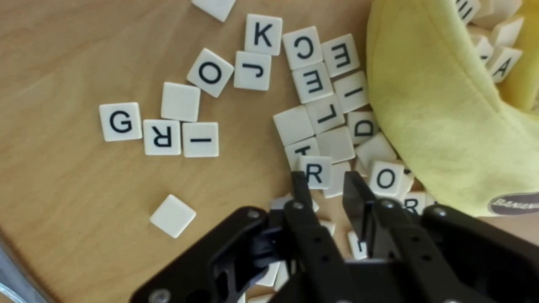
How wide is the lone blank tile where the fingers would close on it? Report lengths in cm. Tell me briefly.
2 cm or so.

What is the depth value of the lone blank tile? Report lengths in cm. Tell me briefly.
18 cm, roughly.

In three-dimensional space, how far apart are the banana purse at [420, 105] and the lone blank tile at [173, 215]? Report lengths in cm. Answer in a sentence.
It comes to 14 cm.

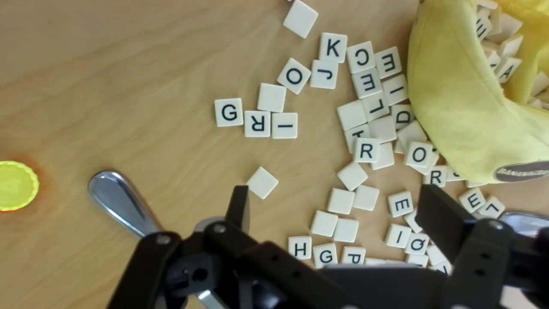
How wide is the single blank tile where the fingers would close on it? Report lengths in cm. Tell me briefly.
2 cm or so.

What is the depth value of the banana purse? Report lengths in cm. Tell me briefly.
21 cm, roughly.

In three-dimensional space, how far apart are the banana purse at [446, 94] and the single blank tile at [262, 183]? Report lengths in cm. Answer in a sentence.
It comes to 14 cm.

